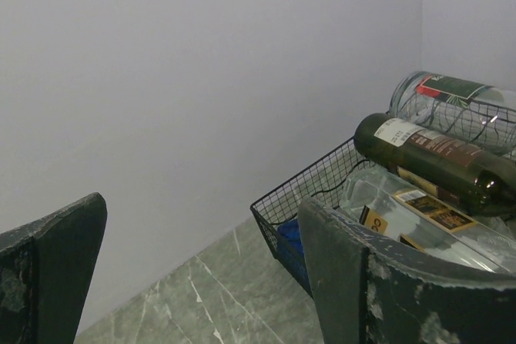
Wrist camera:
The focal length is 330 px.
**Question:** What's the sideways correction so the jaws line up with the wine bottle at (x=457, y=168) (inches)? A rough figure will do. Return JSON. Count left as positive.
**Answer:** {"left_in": -12}

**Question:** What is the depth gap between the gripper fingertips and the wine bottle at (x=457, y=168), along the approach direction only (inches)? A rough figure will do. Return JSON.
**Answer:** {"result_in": 6}

